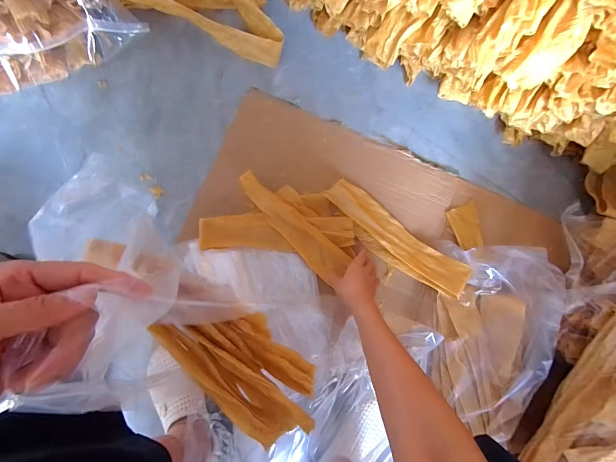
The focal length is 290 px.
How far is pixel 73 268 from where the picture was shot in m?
0.177

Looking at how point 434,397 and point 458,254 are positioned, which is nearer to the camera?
point 434,397

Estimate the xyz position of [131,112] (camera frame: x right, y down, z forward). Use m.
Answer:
(-0.385, -0.257, 0.628)

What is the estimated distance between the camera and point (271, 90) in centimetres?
67.5

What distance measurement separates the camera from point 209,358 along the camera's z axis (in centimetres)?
42.0

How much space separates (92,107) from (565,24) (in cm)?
87.0

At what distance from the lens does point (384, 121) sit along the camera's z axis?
27.43 inches

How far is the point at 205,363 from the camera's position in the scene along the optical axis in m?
0.416

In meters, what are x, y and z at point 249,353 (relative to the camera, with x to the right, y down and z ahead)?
(-0.090, 0.187, 0.446)

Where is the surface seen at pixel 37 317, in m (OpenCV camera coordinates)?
(-0.147, 0.047, 0.155)

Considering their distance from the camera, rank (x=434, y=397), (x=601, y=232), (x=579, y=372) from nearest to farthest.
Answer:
(x=434, y=397)
(x=579, y=372)
(x=601, y=232)

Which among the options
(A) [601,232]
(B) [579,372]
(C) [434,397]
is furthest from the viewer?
(A) [601,232]

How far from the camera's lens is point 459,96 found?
683 mm

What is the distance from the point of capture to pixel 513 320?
1.929 feet

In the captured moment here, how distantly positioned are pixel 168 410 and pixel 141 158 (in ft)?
1.623

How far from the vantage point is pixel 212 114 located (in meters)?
0.653

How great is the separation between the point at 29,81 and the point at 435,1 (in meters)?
0.779

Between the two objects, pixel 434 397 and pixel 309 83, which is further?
pixel 309 83

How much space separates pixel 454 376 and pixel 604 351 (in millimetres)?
244

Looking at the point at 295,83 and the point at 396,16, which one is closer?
the point at 396,16

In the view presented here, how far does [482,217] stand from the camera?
27.14 inches

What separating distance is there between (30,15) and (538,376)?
1088mm

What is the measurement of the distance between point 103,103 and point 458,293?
2.779 feet
